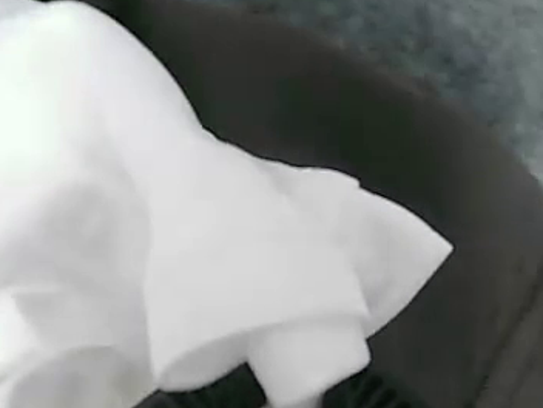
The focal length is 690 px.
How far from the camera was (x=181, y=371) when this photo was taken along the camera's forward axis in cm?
12.2

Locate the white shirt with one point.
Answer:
(19, 187)

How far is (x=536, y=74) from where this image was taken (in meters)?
0.22

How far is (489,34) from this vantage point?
0.741 ft

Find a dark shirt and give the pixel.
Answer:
[465,234]

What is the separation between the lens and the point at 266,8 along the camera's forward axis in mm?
231

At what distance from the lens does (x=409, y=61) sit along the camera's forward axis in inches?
8.93

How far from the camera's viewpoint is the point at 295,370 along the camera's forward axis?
118mm

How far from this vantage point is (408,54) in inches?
8.94

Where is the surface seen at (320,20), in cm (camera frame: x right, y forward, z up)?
(1.6, 23.0, 5.9)

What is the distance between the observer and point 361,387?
115mm
